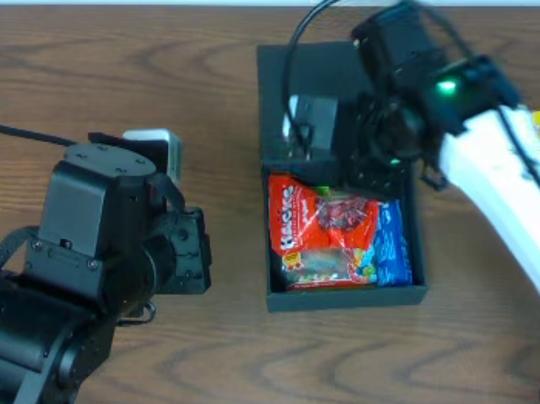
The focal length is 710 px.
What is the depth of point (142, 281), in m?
0.51
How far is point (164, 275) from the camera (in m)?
0.54
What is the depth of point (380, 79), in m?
0.61
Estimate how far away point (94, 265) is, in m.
0.43
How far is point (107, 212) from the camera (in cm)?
42.9
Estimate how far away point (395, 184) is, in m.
0.71
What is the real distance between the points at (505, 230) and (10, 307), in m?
0.34
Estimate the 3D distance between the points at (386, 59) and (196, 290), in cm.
25.3
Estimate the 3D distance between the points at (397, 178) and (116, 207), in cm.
34.5
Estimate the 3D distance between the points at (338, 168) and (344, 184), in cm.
2.9
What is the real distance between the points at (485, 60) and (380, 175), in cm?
18.6
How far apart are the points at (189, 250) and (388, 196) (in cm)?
23.5
